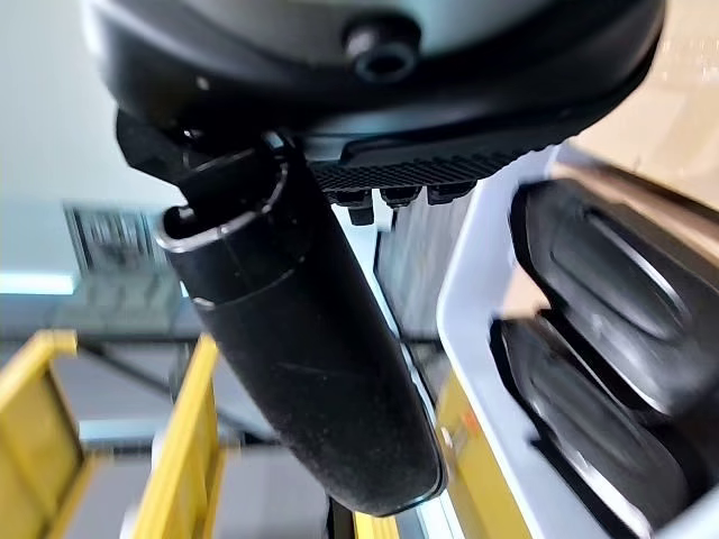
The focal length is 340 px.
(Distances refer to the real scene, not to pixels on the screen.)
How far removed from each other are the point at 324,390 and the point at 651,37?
80mm

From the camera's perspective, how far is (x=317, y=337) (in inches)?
2.62

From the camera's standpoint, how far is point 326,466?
0.083m

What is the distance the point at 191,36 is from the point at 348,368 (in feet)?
0.199

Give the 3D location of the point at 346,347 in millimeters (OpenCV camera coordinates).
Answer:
(-3, 14, 70)

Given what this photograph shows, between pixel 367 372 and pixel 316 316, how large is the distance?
0.018m

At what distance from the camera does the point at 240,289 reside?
6.0 centimetres

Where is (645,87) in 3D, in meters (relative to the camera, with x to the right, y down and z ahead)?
(0.291, -0.198, 0.342)

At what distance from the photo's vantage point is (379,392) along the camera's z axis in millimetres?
76

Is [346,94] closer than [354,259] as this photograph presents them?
Yes

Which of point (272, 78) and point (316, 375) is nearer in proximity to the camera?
point (272, 78)

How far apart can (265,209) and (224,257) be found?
0.036ft

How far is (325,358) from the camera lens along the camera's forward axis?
2.71 inches

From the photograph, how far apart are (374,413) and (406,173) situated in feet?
0.181

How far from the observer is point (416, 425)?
88mm

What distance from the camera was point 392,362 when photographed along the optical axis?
0.079 m

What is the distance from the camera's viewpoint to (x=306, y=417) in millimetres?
75

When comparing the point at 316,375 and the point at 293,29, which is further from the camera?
the point at 316,375

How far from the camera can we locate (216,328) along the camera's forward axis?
64mm

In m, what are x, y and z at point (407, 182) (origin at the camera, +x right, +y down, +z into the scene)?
(0.011, -0.024, 0.082)

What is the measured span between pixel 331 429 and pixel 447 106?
6.9 centimetres
